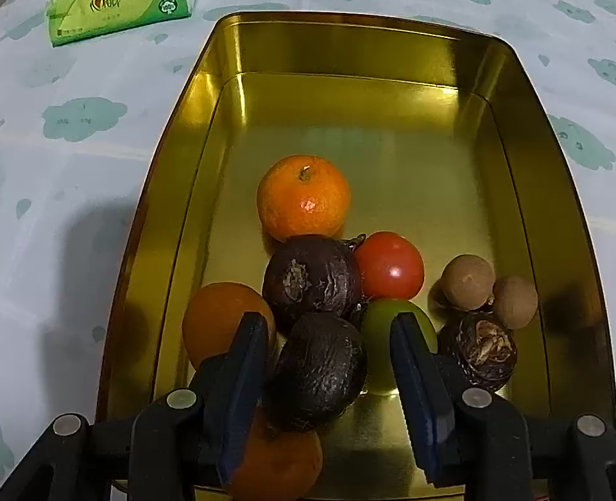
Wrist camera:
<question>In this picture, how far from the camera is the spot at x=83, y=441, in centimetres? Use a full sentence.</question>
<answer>From the lens, the spot at x=83, y=441 is about 6.4 centimetres away.</answer>
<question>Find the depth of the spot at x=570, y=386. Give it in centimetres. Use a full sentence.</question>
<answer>The spot at x=570, y=386 has a depth from the camera of 13.2 centimetres.</answer>
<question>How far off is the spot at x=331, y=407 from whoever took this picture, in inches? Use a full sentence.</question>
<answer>The camera sees the spot at x=331, y=407 at a depth of 4.4 inches.</answer>
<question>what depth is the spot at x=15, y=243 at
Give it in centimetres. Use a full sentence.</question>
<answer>The camera is separated from the spot at x=15, y=243 by 18.4 centimetres.</answer>
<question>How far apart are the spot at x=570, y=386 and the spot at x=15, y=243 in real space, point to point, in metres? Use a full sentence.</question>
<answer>The distance from the spot at x=570, y=386 to the spot at x=15, y=243 is 0.289 metres.</answer>
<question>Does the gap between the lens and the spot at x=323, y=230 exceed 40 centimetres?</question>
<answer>nope</answer>
